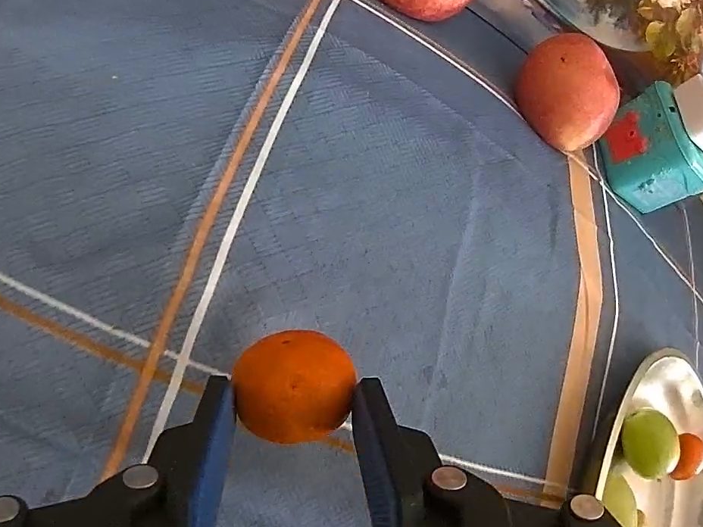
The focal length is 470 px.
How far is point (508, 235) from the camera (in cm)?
22.7
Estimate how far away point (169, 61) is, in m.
0.184
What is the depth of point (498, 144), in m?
0.248
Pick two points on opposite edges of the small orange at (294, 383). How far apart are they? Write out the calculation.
Real size ≈ 3.2 cm
Endpoints: (288, 329), (302, 443)
Apparent size = √((302 − 288)² + (443 − 329)²) = 115 px
